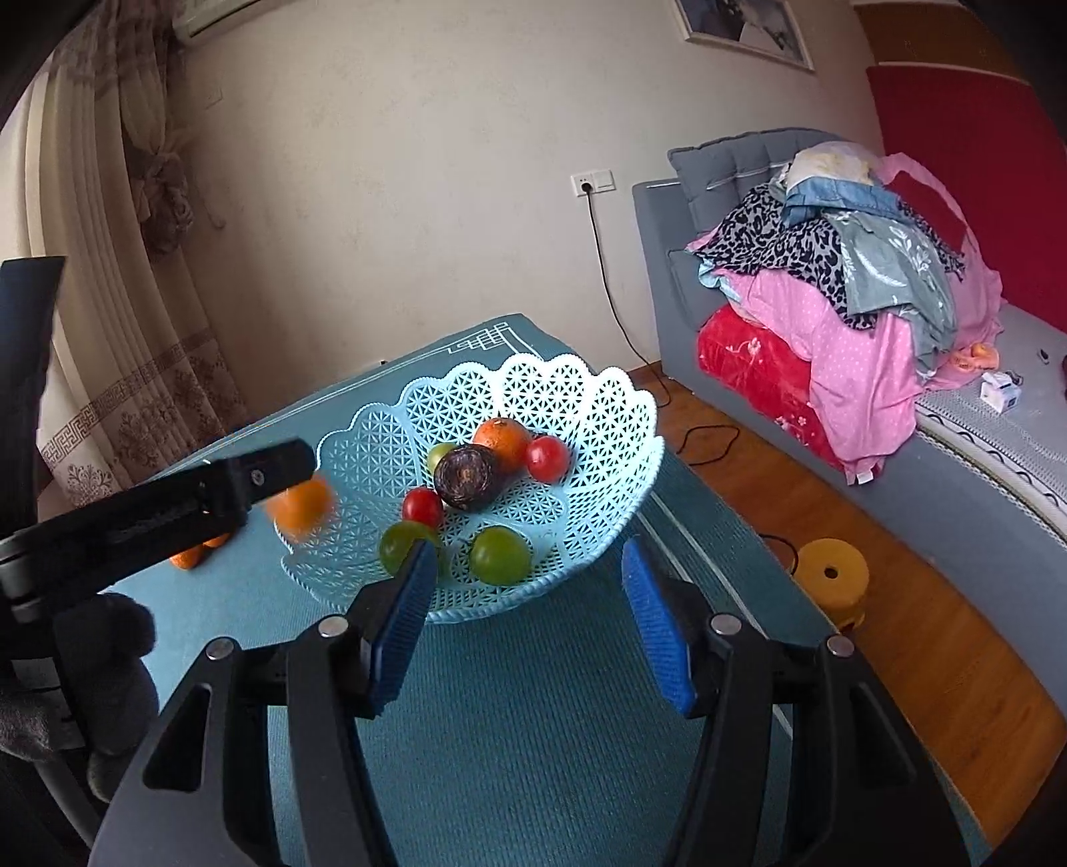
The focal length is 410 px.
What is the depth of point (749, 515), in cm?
103.2
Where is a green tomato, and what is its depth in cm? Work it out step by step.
Location: (501, 561)
Edge pixels: (469, 556), (531, 556)
Span in the image = 531 - 469 = 62 px
Real span ~ 2.9 cm
Distance from the camera = focal length * real span / span in the image = 410 * 2.9 / 62 = 19.2 cm
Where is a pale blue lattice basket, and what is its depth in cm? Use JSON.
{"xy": [598, 413], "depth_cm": 25.4}
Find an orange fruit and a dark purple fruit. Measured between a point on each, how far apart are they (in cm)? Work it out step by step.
Orange fruit: at (501, 435), depth ~ 25.6 cm
Dark purple fruit: at (468, 479), depth ~ 23.7 cm
Difference in the image plane ~ 3.2 cm
Depth difference = 25.6 - 23.7 = 1.9 cm
Total distance = sqrt(difference in the image plane**2 + depth difference**2) = sqrt(3.2**2 + 1.9**2) = 3.7 cm
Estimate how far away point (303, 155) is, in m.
1.004
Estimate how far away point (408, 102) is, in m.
1.028
